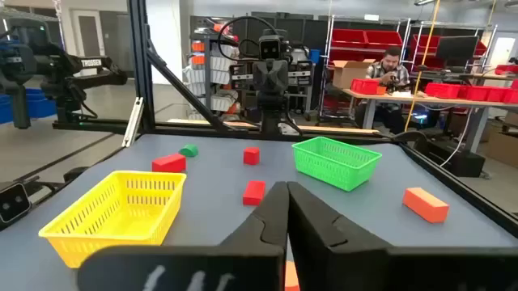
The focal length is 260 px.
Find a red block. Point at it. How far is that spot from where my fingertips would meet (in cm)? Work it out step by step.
Where the fingertips would meet: pixel (286, 190), depth ≈ 10.9 cm
Red block: pixel (171, 164), depth ≈ 50.3 cm
Ahead = object depth - fingertip depth = 50.3 - 10.9 = 39.4 cm
Right of the fingertips ≈ -18.2 cm
Down from the fingertips ≈ 1.6 cm
Distance = √(ahead² + right² + down²) = √(39.4² + (-18.2)² + 1.6²) = 43.4 cm
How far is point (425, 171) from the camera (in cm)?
58.6
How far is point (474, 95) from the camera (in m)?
2.429
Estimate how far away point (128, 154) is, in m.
0.593
